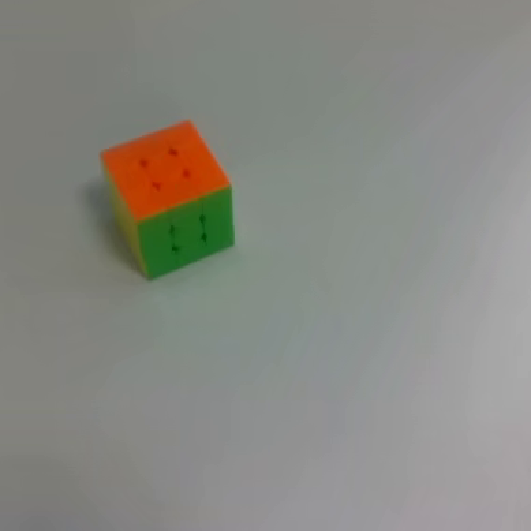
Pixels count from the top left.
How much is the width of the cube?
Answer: approximately 6.6 cm
